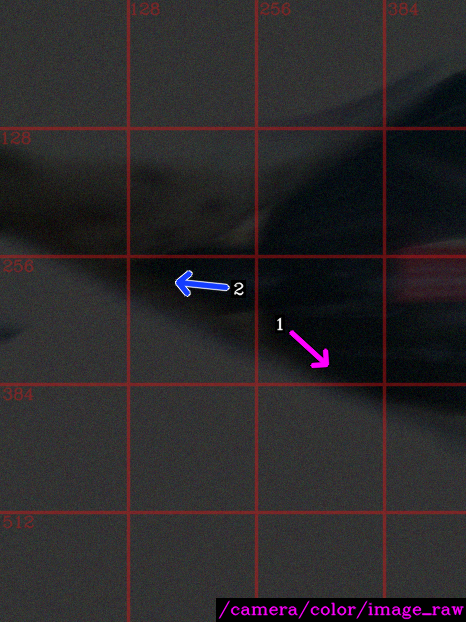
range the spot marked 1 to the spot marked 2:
35 mm
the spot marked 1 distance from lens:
65 mm
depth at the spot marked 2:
81 mm
